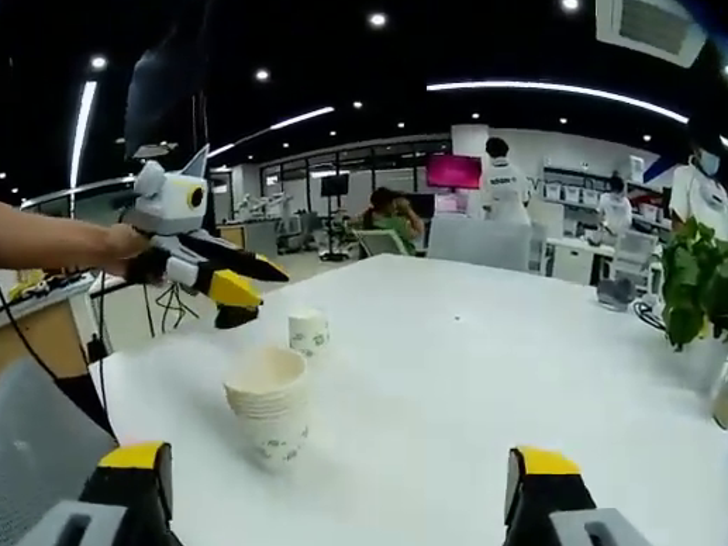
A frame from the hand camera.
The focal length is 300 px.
> Can I get the width of the cup at (x=310, y=331) in cm? Just the number.
5.7
> Estimate the distance between the camera and the cup at (x=310, y=331). Measure in cm. Just the number.
41.4
